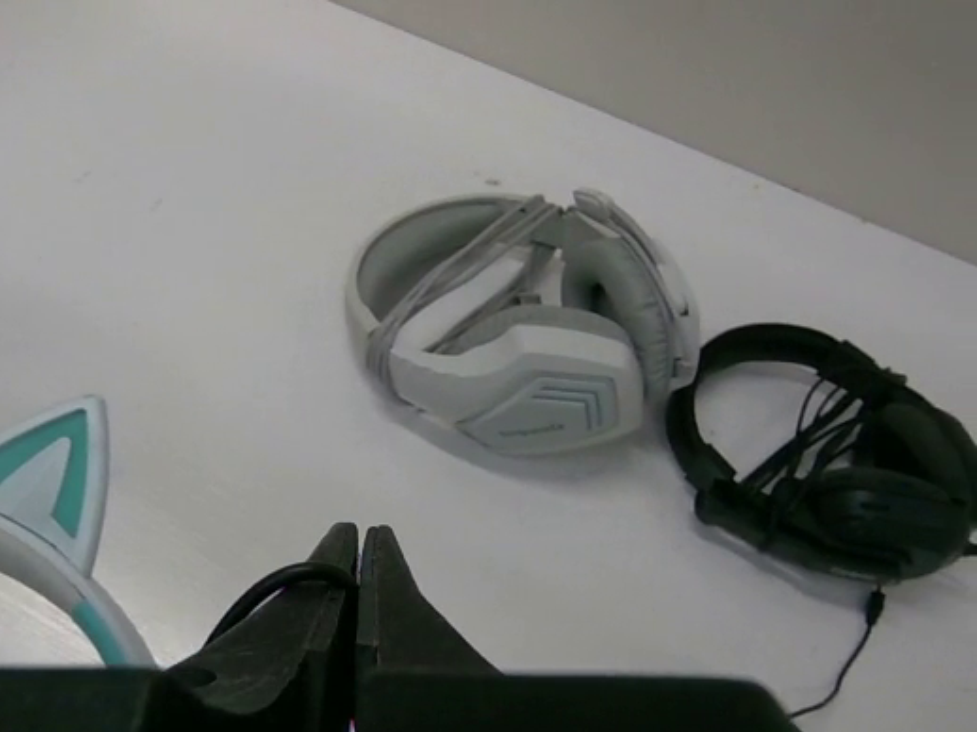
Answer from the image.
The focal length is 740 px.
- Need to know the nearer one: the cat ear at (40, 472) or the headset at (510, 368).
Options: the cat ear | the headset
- the cat ear
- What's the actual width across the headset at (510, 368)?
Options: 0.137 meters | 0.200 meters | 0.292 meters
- 0.200 meters
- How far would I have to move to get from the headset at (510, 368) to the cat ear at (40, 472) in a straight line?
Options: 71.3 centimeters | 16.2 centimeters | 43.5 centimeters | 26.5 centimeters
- 26.5 centimeters
